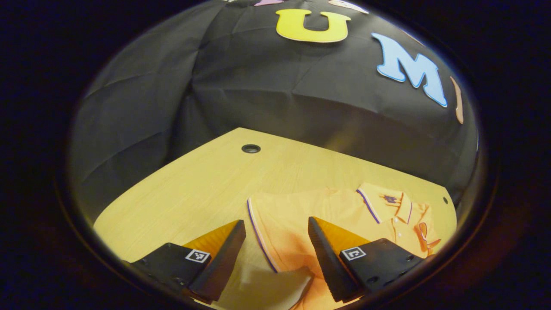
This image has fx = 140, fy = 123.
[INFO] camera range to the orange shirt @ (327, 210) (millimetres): 228
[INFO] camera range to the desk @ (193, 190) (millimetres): 240
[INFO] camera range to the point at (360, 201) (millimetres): 247
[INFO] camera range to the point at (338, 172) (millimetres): 361
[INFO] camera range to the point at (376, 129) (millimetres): 393
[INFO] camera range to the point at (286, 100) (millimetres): 473
